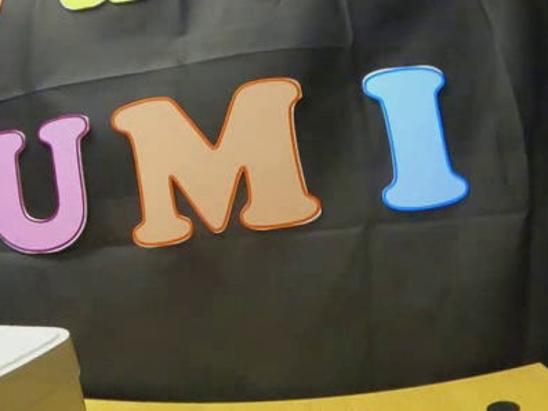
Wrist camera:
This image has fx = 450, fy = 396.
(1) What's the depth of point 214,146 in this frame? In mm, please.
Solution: 846 mm, roughly.
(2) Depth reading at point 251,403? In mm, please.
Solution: That's 731 mm.
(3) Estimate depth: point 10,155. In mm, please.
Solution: Its depth is about 899 mm.
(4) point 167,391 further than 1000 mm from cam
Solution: No
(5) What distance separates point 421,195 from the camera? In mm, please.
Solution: I'd estimate 798 mm.
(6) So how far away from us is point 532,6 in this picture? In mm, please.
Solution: I'd estimate 811 mm.
